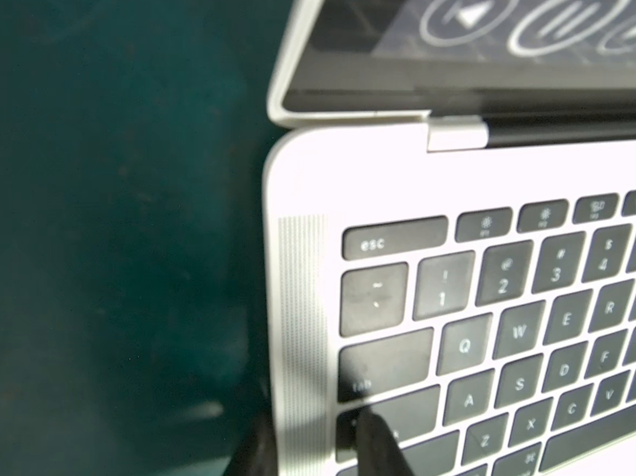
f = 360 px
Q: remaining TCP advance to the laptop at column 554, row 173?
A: ~0.9 in
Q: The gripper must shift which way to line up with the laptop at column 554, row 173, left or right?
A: right
